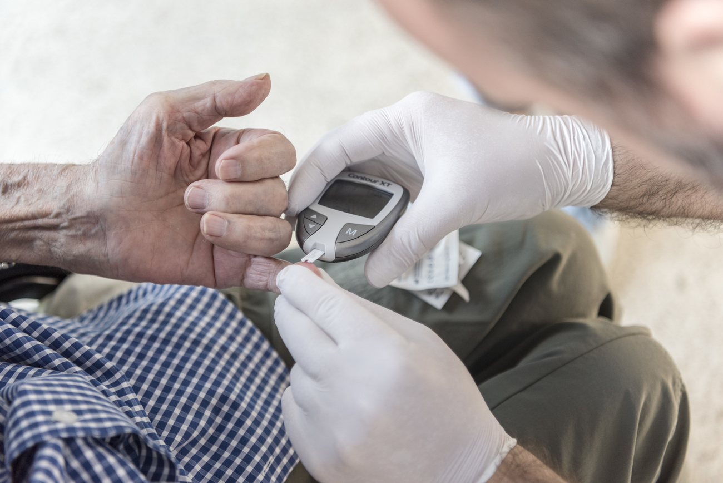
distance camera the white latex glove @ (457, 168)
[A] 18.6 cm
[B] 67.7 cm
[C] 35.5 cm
[C] 35.5 cm

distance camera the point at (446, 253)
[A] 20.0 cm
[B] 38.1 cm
[B] 38.1 cm

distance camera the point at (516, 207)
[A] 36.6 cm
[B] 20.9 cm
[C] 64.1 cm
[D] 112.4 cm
[A] 36.6 cm

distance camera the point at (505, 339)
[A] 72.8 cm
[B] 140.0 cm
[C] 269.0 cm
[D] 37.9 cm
[D] 37.9 cm

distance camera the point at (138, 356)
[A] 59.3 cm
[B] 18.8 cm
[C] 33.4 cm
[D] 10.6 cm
[C] 33.4 cm

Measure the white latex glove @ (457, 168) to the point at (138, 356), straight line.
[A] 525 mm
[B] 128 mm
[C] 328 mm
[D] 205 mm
[D] 205 mm

